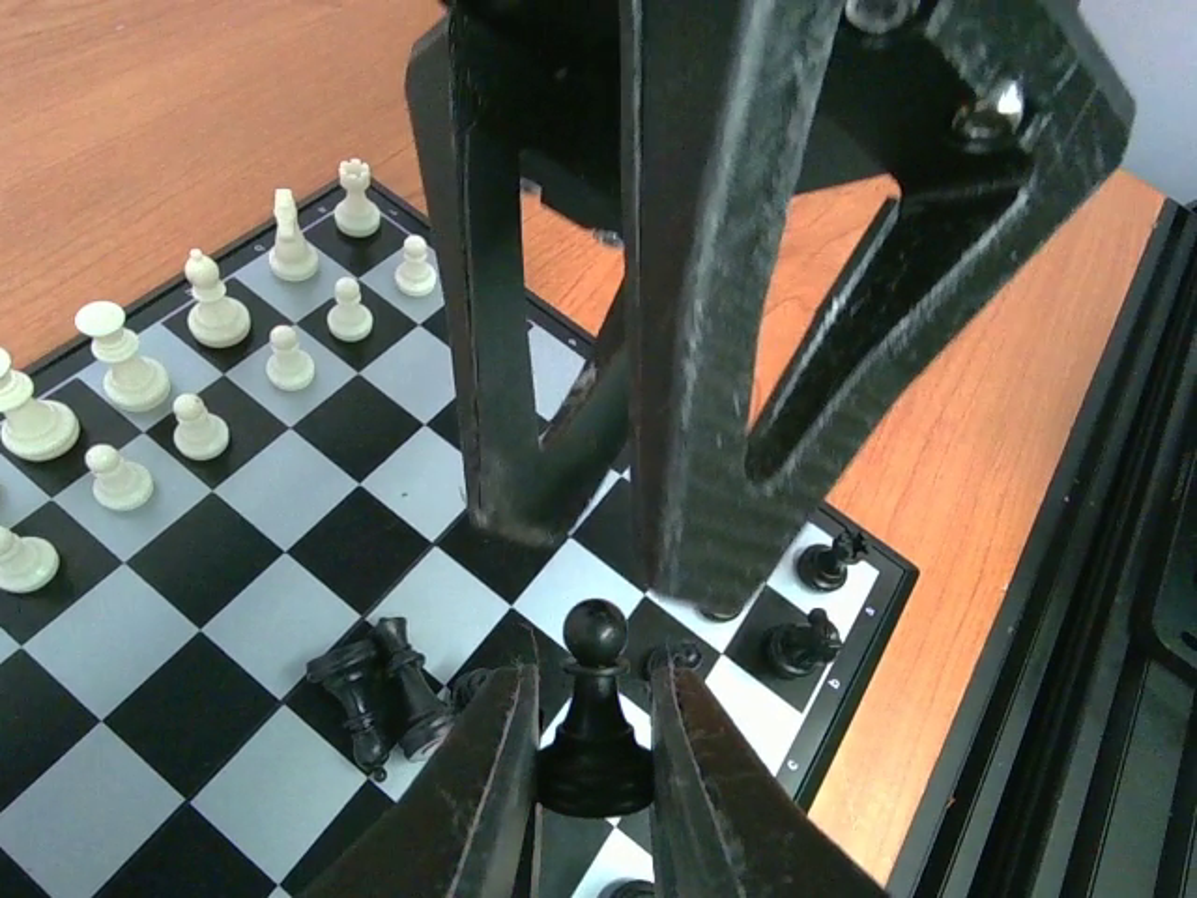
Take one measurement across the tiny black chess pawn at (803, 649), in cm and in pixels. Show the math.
Physical size ≈ 1.5 cm
Edges: (792, 623), (813, 669)
Size in the image = sqrt((813 - 792)^2 + (669 - 623)^2) = 51 px
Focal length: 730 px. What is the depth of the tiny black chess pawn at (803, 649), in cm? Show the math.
Depth = focal length * physical size / size in the image = 730 * 1.5 / 51 = 21.5 cm
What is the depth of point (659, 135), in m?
0.069
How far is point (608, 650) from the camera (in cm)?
8.9
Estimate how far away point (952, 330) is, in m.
0.088
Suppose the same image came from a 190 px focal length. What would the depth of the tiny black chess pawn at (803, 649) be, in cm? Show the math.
Depth = focal length * physical size / size in the image = 190 * 1.5 / 51 = 5.6 cm
